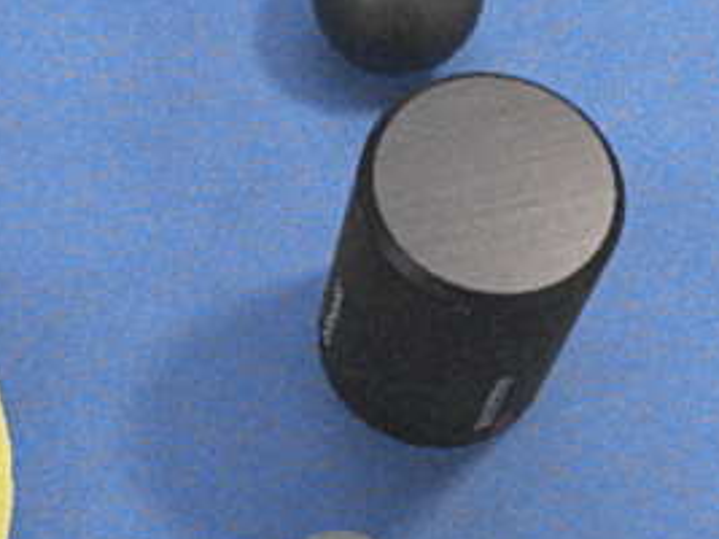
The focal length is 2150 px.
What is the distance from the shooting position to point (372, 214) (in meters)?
0.581

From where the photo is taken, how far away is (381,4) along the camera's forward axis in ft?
2.237

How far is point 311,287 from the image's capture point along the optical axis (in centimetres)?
69.0

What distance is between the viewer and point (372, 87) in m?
0.724

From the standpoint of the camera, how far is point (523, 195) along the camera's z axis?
23.13 inches

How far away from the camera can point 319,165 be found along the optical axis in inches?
27.92

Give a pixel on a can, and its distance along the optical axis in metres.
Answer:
(467,257), 0.577 metres

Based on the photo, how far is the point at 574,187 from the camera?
591mm
